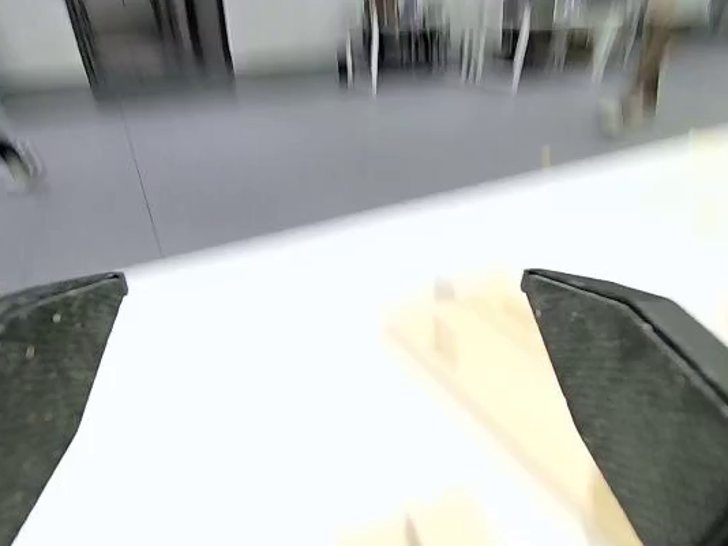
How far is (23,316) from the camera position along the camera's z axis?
66mm

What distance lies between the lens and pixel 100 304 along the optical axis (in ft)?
0.284

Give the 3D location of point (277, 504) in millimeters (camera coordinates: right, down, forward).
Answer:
(-53, 141, 250)

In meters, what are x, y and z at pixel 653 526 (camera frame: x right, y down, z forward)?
(0.043, 0.038, 0.063)

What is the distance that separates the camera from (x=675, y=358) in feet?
0.194

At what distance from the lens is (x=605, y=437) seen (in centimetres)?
7.3

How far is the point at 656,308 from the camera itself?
0.221 ft

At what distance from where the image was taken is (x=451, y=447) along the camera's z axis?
0.932 feet

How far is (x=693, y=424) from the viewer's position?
56 millimetres

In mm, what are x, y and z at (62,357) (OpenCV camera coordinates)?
(-56, 16, 75)

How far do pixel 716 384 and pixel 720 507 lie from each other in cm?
1.5

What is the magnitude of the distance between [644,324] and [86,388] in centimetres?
10.1

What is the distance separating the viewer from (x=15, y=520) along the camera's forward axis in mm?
64

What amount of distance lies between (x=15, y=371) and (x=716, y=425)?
0.100 metres

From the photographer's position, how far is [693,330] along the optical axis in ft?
0.208
